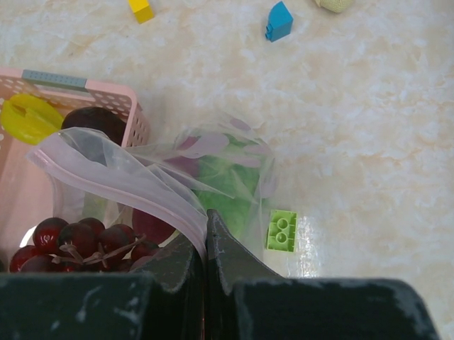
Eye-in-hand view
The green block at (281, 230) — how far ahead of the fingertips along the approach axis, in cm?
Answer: 10.2 cm or so.
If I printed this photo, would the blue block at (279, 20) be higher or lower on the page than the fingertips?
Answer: The blue block at (279, 20) is higher in the photo.
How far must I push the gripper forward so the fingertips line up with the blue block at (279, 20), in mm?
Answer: I'd say 323 mm.
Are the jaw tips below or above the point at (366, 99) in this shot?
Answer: In the shot, the jaw tips are below the point at (366, 99).
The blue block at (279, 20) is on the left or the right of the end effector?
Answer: That's right.
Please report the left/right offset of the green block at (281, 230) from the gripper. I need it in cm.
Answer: Just about 8.4 cm right.
